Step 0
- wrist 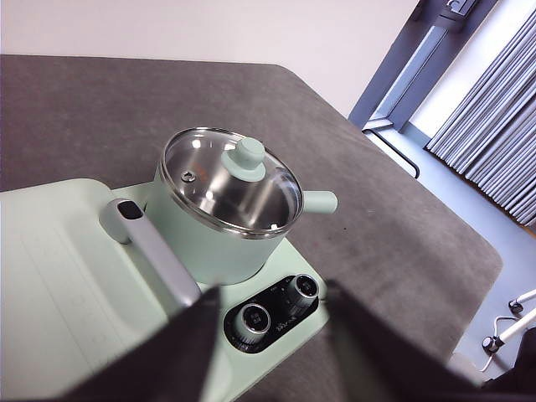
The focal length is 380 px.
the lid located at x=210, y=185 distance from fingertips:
10in.
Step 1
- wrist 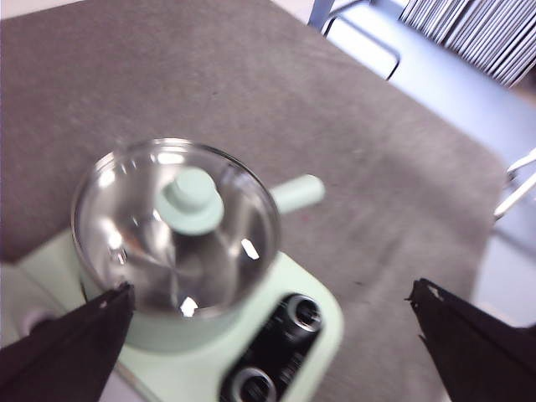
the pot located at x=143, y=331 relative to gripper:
Left 4in, down 5in and forward 5in.
